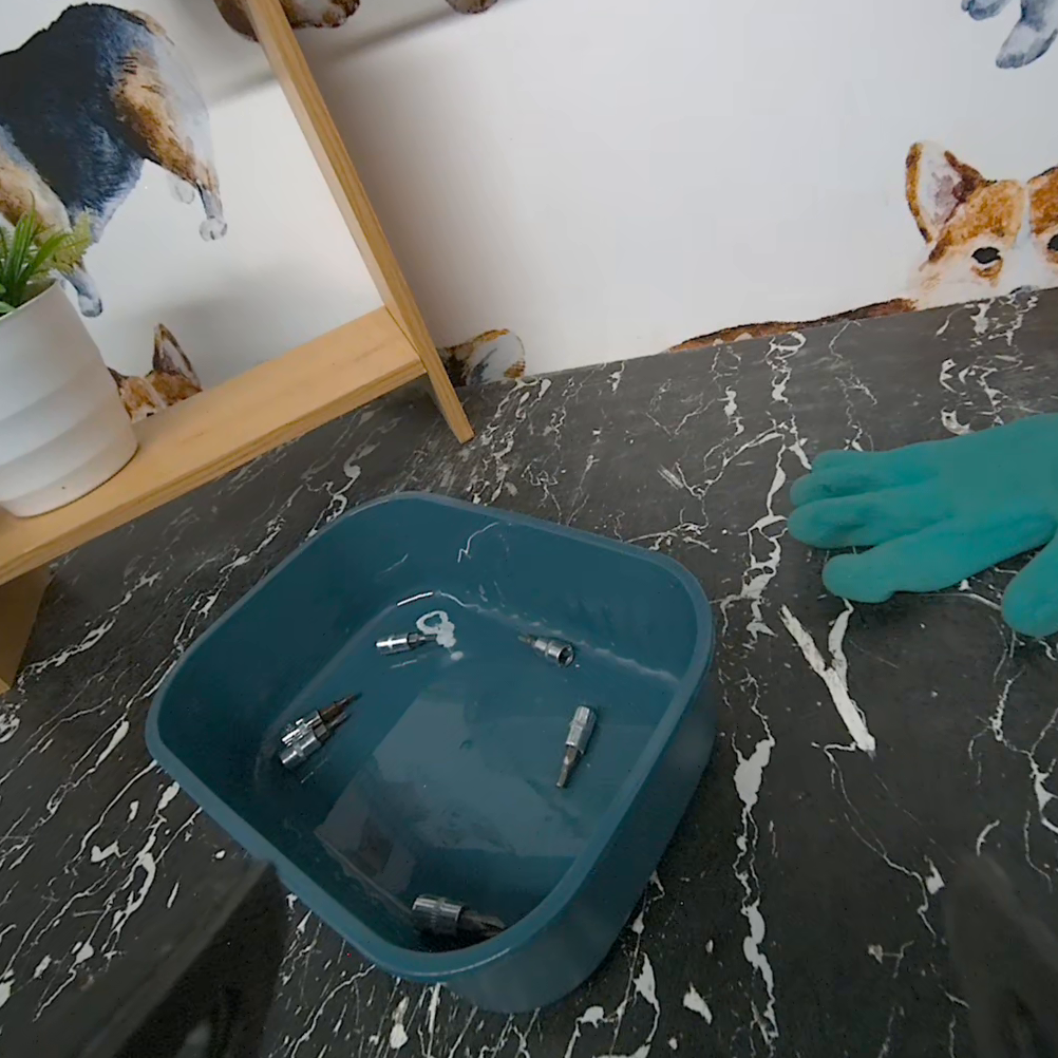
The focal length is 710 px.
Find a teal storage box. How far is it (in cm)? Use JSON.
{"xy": [428, 801], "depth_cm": 31.6}
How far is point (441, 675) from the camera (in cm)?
37.2
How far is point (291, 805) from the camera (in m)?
0.335
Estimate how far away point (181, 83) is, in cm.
58.2
